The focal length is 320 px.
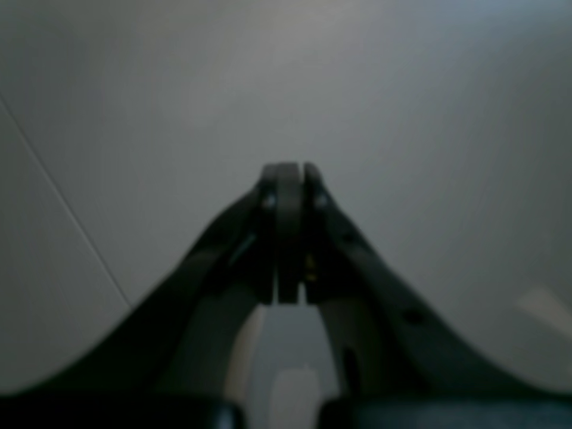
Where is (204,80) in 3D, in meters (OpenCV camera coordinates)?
(-0.037, -0.062, 0.150)

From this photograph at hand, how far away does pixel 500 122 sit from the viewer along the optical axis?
0.431ft

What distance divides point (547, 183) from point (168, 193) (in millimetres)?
163

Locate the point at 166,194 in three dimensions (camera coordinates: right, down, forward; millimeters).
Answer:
(-57, -9, 154)

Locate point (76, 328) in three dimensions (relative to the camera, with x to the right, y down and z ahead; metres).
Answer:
(-0.106, 0.058, 0.163)

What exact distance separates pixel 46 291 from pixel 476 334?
0.204 metres

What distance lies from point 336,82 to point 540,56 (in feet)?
0.268

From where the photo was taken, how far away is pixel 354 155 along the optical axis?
14.1cm

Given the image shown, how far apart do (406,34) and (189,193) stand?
0.118 metres

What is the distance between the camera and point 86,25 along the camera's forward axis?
6.19 inches

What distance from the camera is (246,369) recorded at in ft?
0.491

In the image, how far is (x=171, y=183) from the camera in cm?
15.4

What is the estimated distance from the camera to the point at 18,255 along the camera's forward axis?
0.542ft

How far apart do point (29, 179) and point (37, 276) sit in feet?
0.163

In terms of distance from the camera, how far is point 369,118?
0.139 metres

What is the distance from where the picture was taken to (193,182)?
0.152 m

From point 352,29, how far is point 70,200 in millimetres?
155

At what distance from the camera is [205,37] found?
14.9 centimetres
